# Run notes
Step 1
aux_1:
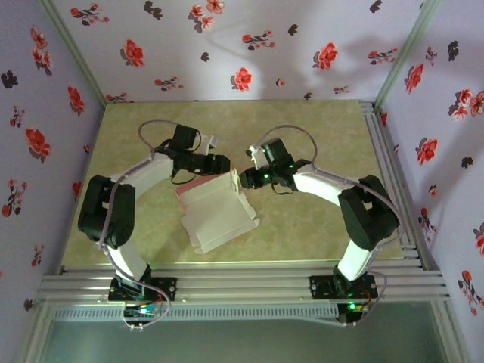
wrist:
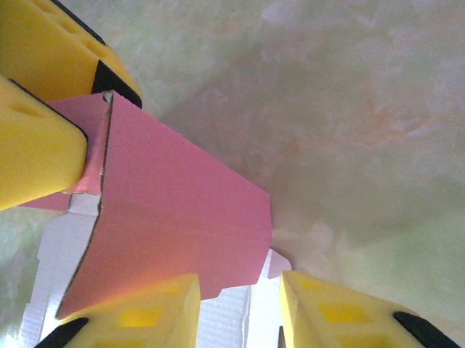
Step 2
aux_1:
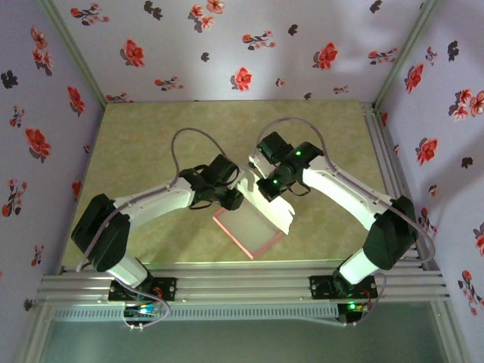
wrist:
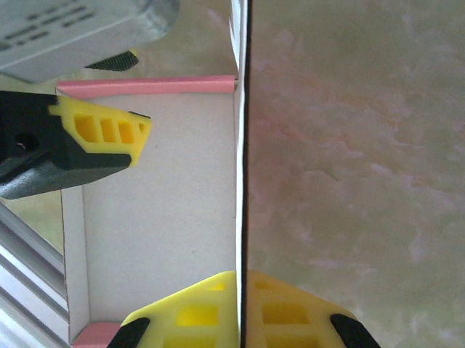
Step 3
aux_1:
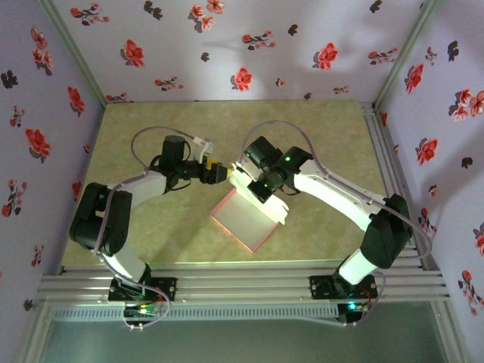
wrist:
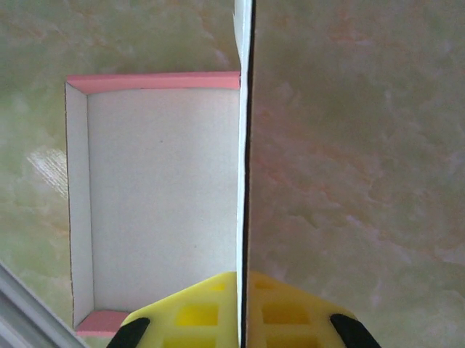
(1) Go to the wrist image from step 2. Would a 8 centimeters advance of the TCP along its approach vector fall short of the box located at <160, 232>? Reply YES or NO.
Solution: YES.
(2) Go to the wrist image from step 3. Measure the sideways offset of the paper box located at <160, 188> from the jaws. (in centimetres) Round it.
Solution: Maybe 6 centimeters left.
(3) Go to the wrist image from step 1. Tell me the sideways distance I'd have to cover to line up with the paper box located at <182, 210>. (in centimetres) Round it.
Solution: That's 2 centimeters left.
